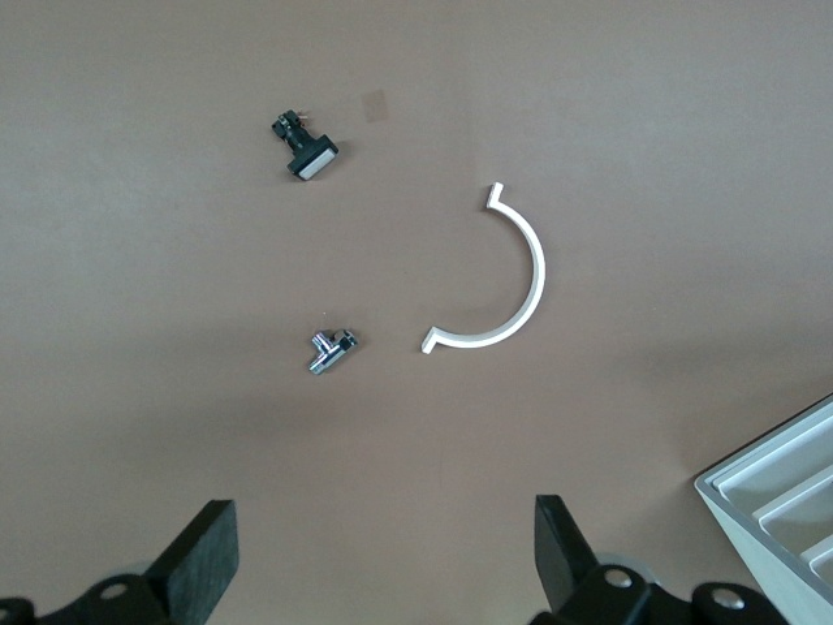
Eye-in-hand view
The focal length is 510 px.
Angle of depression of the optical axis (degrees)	80
